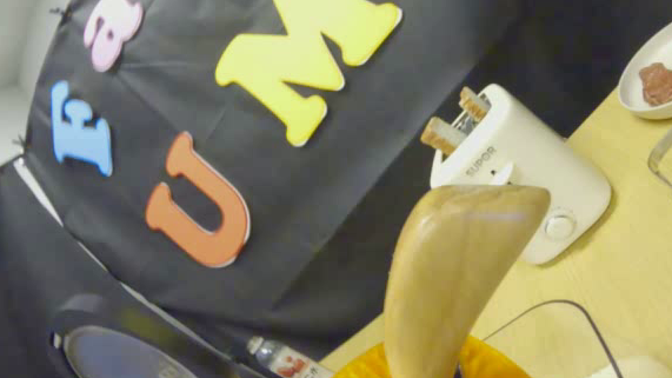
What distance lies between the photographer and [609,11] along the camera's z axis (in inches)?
20.01

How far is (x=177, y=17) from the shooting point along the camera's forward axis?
2.526 ft

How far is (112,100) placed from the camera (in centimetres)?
87.5

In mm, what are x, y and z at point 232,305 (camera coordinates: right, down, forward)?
(-280, 334, 919)

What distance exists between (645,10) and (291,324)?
113.6 centimetres

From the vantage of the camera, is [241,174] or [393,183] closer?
[393,183]

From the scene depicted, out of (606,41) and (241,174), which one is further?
(241,174)

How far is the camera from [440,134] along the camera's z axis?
1.197 ft

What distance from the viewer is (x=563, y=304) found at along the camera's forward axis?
28.4 centimetres

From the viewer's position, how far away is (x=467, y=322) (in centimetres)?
8.3

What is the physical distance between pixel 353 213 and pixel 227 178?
0.975 ft

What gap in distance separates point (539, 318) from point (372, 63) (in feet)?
1.861

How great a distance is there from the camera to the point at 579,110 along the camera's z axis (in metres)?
0.583

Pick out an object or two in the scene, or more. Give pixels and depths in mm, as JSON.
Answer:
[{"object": "light wooden spoon", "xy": [446, 282], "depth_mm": 81}]

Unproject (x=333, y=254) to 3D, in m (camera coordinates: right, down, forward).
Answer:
(-0.008, 0.159, 0.802)

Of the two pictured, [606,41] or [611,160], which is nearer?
[611,160]

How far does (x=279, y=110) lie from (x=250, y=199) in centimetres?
22.8

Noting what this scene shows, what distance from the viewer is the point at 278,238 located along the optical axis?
32.59 inches
